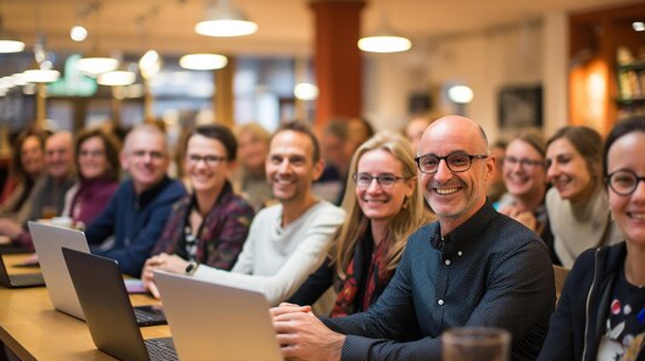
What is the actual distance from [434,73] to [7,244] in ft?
32.2

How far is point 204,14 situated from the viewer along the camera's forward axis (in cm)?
1068

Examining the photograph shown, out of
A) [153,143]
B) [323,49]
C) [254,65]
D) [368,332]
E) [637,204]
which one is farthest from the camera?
[254,65]

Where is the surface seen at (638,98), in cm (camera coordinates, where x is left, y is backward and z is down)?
(-342, -985, -89)

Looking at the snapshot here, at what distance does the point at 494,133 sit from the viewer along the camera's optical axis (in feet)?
41.3

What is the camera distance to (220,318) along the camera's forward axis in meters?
1.76

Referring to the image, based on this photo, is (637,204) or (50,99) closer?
(637,204)

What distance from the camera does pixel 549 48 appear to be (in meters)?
11.1

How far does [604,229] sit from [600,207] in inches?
5.0

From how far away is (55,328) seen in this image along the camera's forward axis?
2.68 meters

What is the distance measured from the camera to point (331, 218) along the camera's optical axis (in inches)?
125

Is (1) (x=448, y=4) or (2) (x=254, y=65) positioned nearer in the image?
(1) (x=448, y=4)

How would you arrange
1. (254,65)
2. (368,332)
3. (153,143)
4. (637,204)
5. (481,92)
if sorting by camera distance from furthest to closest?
1. (254,65)
2. (481,92)
3. (153,143)
4. (368,332)
5. (637,204)

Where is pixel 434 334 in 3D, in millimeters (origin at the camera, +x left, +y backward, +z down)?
(-272, -2210, 375)

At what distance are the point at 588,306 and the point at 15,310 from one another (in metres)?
1.97

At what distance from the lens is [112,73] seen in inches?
394

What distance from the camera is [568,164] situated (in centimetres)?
375

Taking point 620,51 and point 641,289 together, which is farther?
point 620,51

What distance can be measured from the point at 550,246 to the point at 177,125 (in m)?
11.3

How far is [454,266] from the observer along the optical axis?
2191 millimetres

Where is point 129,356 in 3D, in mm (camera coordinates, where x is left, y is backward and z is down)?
(462, -2198, 423)

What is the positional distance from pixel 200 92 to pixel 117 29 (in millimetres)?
2262

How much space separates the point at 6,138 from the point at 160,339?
11224 mm
